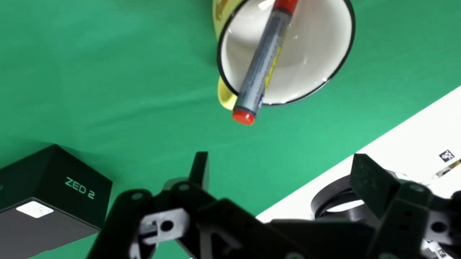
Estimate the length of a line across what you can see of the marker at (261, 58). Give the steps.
Actual size: about 1.4 cm
Edge pixels: (253, 55), (273, 63)
Size in pixels = sqrt((273 - 253)^2 + (63 - 55)^2) = 22 px
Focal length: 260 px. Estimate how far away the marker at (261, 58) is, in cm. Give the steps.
Depth = focal length * actual size / size in pixels = 260 * 1.4 / 22 = 16.5 cm
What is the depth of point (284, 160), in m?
0.44
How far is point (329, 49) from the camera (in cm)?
18.9
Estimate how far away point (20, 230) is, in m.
0.32
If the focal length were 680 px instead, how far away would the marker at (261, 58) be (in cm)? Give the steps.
Depth = focal length * actual size / size in pixels = 680 * 1.4 / 22 = 43.3 cm
